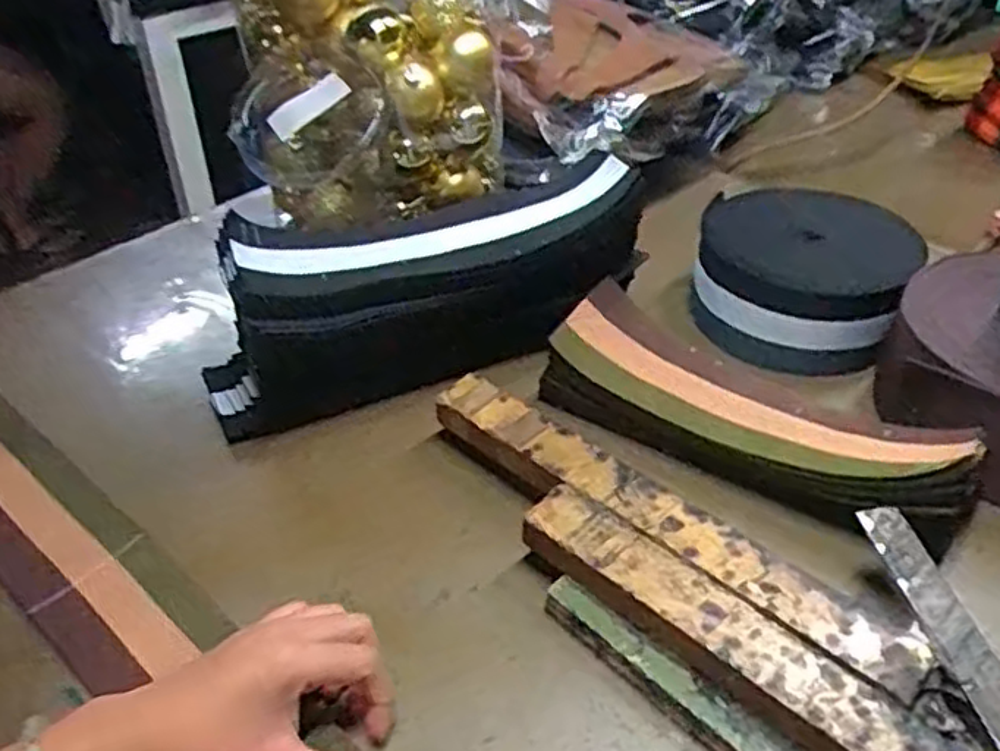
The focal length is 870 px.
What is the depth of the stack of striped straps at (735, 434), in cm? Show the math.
Edge pixels: (552, 333), (973, 507)
Actual size ~ 30.0 cm
Size in the image = sqrt((973 - 552)**2 + (507 - 333)**2) = 456 px
Distance from the camera = focal length * actual size / size in the image = 870 * 30.0 / 456 = 57.2 cm
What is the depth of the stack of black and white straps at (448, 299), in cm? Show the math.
Edge pixels: (221, 274), (643, 209)
Actual size ~ 31.0 cm
Size in the image = sqrt((643 - 221)**2 + (274 - 209)**2) = 427 px
Distance from the camera = focal length * actual size / size in the image = 870 * 31.0 / 427 = 63.2 cm
